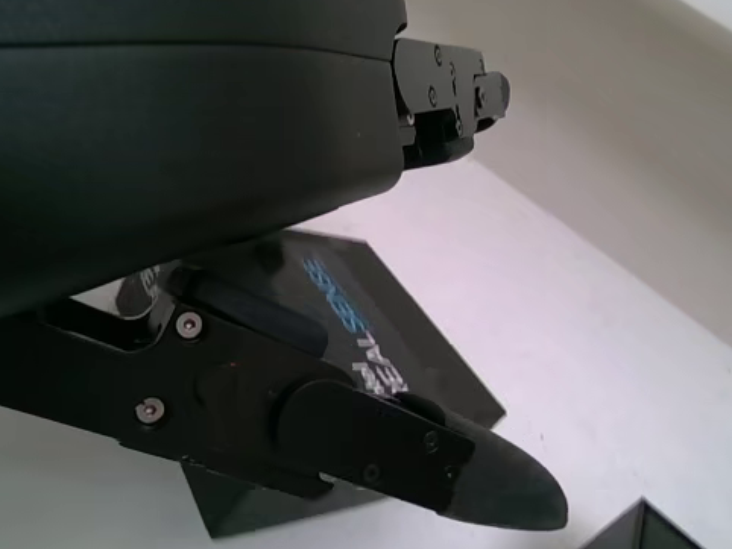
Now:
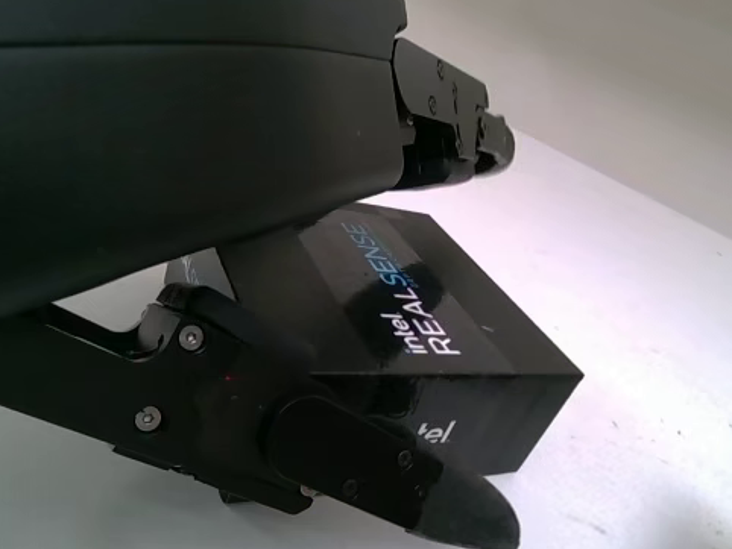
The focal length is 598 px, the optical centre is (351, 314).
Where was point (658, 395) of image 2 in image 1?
[525, 400]
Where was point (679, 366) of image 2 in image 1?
[543, 374]
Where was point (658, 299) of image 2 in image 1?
[529, 311]
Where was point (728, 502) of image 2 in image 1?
[573, 495]
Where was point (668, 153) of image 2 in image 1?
[546, 173]
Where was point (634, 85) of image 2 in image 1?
[523, 107]
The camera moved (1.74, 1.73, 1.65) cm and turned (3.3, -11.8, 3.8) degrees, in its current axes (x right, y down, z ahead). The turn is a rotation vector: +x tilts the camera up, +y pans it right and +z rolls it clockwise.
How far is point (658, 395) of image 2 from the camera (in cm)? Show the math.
In image 1: (525, 400)
Lens distortion: small
Without the rotation = (525, 400) rotated by (-3.3, 11.8, -3.8) degrees = (679, 428)
Shift in y = 428 - 395 = 33 px
Pixels from centre = 428 - 314 = 114 px
Depth = (focal length × move down - pixels from centre × move ahead) / shift = (598 × 1.73 - 114 × 1.65) / 33 = (1034.54 - 188.1) / 33 = 846.44 / 33 = 25.6 cm
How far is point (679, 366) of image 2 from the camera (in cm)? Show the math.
In image 1: (543, 374)
Lens distortion: small
Without the rotation = (543, 374) rotated by (-3.3, 11.8, -3.8) degrees = (698, 398)
Shift in y = 398 - 366 = 32 px
Pixels from centre = 398 - 314 = 84 px
Depth = (focal length × move down - pixels from centre × move ahead) / shift = (598 × 1.73 - 84 × 1.65) / 32 = (1034.54 - 138.6) / 32 = 895.94 / 32 = 28.0 cm
